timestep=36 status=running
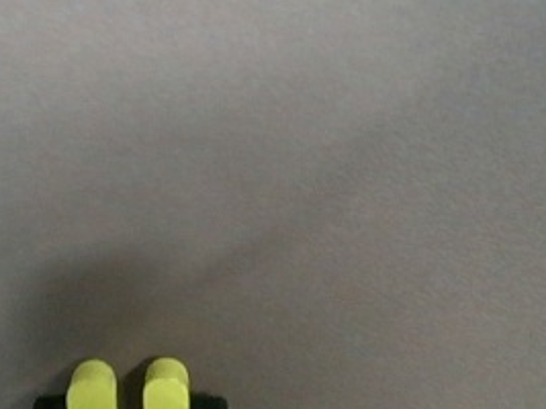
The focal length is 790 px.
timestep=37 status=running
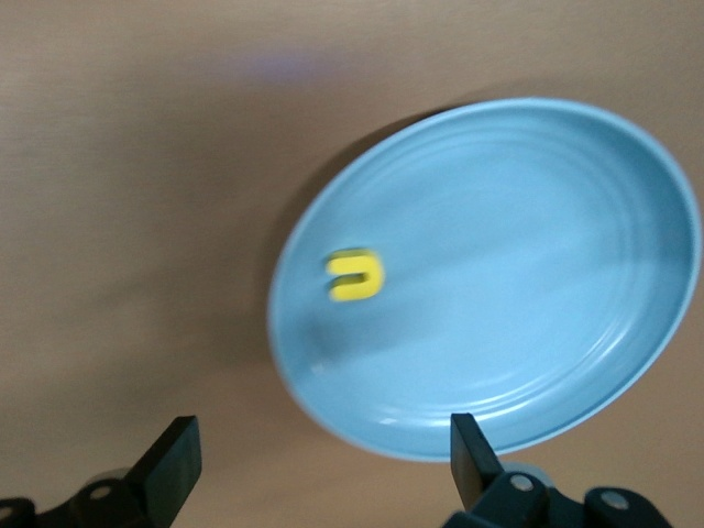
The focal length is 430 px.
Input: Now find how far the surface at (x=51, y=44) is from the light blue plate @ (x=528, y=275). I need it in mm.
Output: 224 mm.
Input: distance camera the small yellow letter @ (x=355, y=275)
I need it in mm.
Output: 203 mm.
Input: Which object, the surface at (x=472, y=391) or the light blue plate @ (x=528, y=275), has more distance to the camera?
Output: The surface at (x=472, y=391).
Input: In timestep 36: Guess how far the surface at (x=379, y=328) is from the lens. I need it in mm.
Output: 163 mm.
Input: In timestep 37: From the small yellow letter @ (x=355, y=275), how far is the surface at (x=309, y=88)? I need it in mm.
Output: 84 mm.
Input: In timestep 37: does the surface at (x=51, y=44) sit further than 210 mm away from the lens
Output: No.
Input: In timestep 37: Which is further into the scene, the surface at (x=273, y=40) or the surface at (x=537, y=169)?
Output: The surface at (x=537, y=169).
